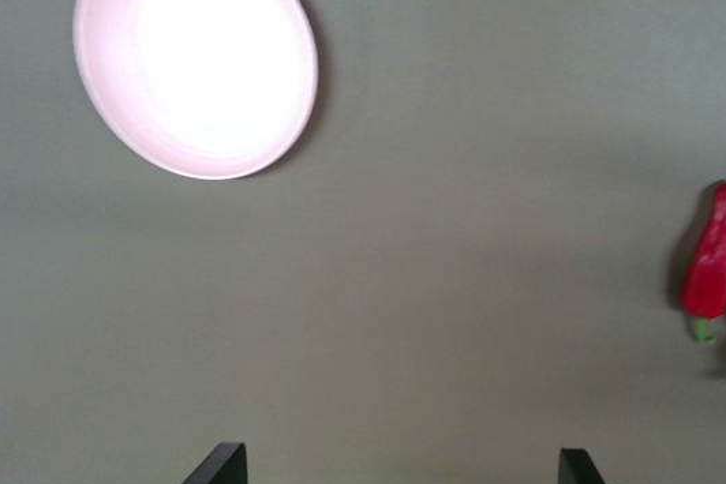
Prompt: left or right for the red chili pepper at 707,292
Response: Right

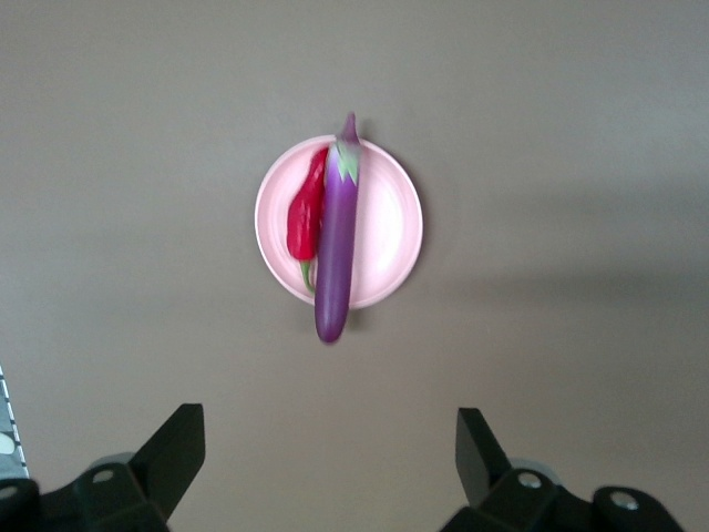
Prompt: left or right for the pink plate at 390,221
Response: Right

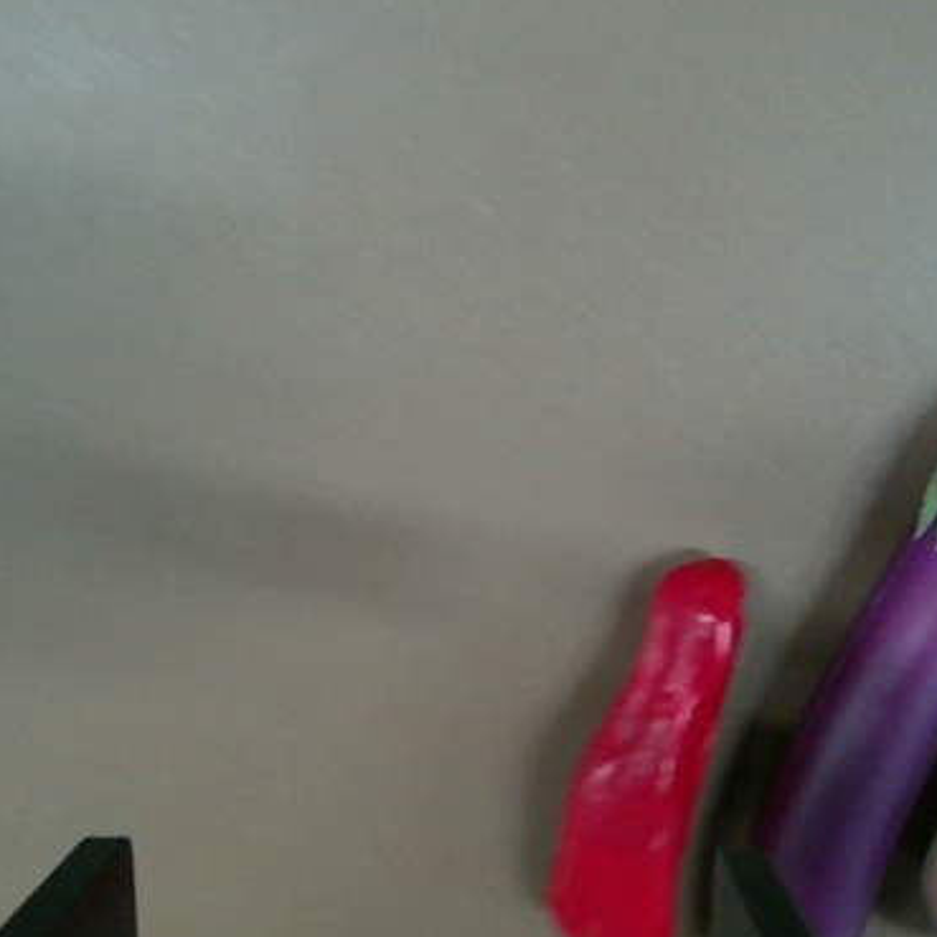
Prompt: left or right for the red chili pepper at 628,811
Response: Right

